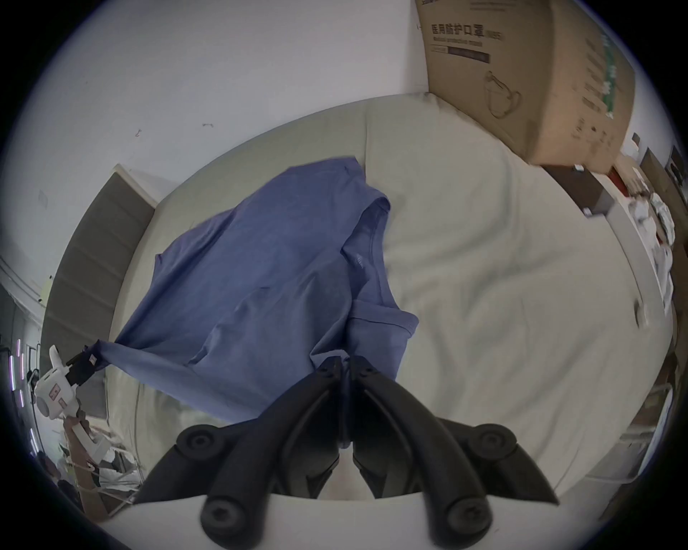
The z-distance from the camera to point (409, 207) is 11 inches.
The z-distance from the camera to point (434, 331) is 8 inches.
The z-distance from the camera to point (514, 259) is 8 inches.
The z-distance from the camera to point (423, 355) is 8 inches.
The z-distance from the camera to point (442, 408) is 6 inches.
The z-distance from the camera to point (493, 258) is 9 inches.
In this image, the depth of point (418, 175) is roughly 12 inches.
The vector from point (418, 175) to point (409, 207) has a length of 3 inches.
